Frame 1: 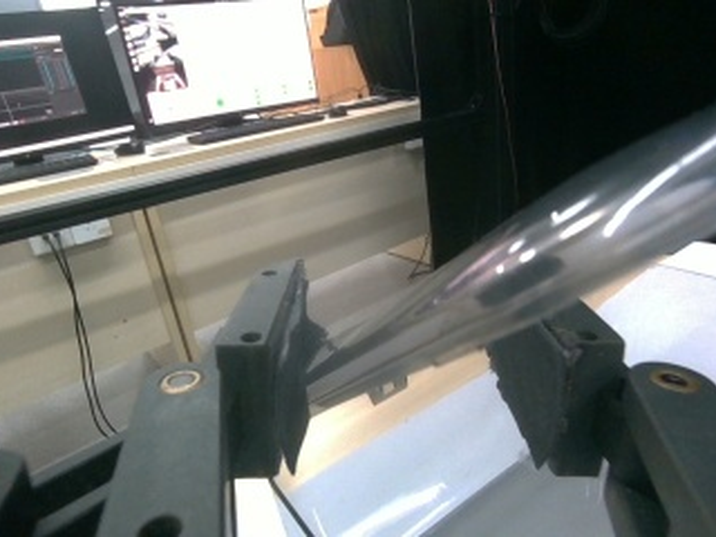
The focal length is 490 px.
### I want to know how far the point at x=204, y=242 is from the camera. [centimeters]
136

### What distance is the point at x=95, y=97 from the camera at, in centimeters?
139

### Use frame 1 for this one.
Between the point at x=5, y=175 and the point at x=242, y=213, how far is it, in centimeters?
62

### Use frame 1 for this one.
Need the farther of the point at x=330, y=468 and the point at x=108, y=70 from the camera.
point at x=108, y=70

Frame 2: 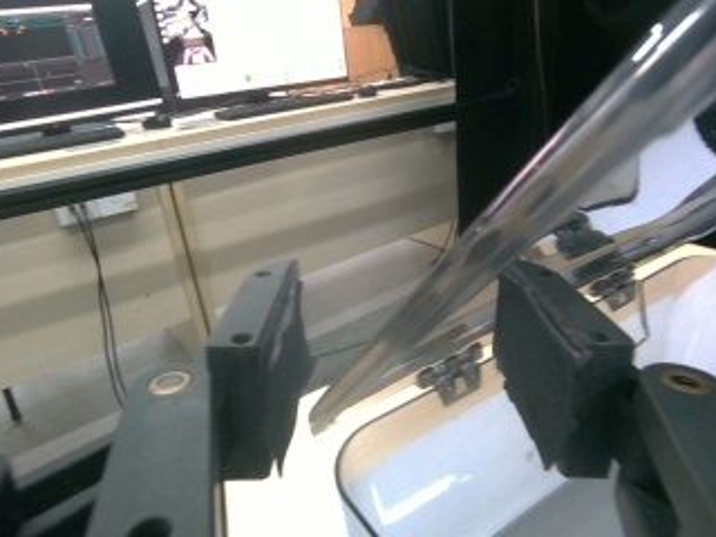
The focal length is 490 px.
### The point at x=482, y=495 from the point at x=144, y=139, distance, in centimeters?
121

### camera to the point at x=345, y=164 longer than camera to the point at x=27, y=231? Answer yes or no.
yes

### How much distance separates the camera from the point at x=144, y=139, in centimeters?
119

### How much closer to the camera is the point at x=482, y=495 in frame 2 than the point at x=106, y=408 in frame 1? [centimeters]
125

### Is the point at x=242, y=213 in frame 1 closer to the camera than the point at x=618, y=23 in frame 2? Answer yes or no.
no

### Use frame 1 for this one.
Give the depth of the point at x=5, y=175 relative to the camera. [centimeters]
125

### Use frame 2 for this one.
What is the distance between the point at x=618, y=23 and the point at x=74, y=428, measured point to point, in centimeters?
177

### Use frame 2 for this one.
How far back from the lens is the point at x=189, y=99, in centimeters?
148

